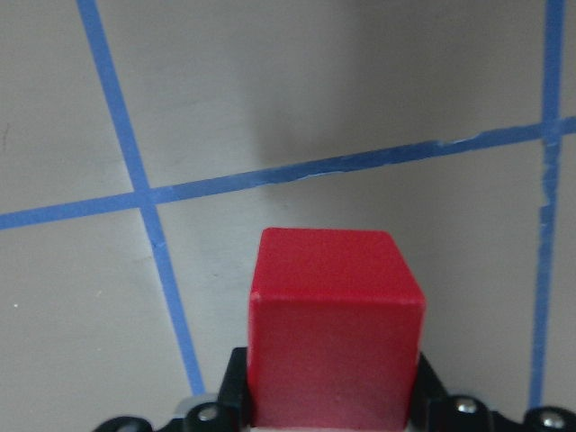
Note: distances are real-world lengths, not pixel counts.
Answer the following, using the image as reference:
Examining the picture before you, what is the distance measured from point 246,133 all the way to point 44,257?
0.15 m

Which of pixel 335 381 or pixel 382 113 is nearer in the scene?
pixel 335 381

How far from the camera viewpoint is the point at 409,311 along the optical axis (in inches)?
4.70

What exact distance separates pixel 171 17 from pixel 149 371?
0.23m

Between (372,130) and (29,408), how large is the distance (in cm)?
31.6

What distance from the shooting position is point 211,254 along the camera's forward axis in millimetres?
265

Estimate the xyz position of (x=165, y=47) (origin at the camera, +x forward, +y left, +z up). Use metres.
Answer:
(0.224, 0.067, 0.092)

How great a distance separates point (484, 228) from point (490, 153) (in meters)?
0.05

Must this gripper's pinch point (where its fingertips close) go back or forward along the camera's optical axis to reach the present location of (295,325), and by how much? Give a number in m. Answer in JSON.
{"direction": "back", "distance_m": 0.039}

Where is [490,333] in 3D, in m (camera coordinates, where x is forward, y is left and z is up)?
(0.283, -0.135, -0.079)

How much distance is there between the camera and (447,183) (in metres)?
0.25

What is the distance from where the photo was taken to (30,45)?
0.735ft

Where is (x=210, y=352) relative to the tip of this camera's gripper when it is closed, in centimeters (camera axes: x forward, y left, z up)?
(13.0, 6.8, -3.6)

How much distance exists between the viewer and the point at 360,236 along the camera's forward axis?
6.24 inches

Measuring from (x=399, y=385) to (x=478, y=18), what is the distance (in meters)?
0.19

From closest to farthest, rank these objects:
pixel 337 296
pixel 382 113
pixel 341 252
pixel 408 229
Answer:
pixel 337 296, pixel 341 252, pixel 382 113, pixel 408 229

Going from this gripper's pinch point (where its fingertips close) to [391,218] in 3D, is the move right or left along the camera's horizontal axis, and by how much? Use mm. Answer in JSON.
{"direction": "right", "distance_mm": 49}

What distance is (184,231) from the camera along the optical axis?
0.854 ft

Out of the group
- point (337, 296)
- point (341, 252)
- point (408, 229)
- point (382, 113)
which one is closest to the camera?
point (337, 296)

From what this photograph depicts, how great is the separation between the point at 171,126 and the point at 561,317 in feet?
0.91

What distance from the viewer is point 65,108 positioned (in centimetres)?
23.5

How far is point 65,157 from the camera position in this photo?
245 mm

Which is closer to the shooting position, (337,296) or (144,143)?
(337,296)

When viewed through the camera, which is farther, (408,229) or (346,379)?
(408,229)

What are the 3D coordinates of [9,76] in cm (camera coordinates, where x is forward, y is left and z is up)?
(22.9, 15.5, 7.8)

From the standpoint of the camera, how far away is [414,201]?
0.827ft

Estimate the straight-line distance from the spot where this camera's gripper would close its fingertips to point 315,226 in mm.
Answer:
111
